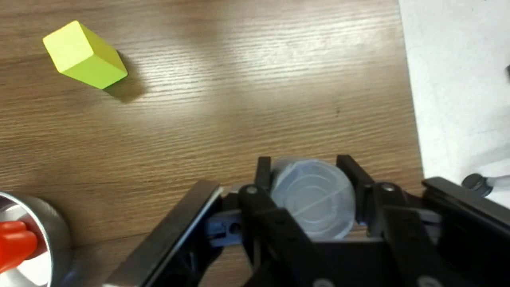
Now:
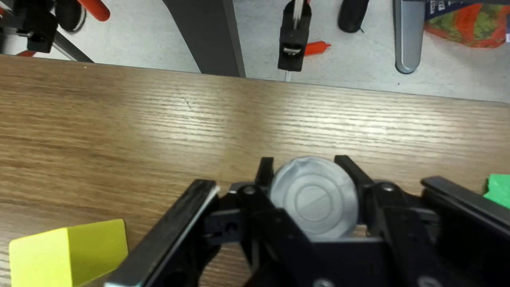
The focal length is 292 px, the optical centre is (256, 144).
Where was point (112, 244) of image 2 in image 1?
[115, 58]
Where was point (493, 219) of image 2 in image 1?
on the gripper
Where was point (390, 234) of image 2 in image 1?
on the gripper
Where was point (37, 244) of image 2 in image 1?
[64, 38]
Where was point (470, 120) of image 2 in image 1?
out of view
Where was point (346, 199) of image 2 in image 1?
moved
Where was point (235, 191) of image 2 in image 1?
on the gripper
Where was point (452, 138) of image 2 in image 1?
out of view
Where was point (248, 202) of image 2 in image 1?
on the gripper
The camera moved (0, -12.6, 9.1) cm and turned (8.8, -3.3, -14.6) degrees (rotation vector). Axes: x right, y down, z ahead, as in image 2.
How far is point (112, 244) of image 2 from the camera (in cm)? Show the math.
Same point in image 1: (115, 58)
Lens distortion: small
With the camera's turn undone = (115, 58) rotated by (-8.8, 3.3, 14.6) degrees = (159, 78)
Shift in y = 78 − 244 = -166 px
Pixels from centre = 78 − 144 = -66 px
Depth = (focal length × move down − pixels from centre × move ahead) / shift = (292 × (-12.6) − (-66) × 9.1) / (-166) = (-3679.2 − (-600.6)) / (-166) = -3078.6 / (-166) = 18.5 cm
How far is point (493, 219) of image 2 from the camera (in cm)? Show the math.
Same point in image 1: it moves with the camera, so can't triangulate
Depth ≈ 9.8 cm
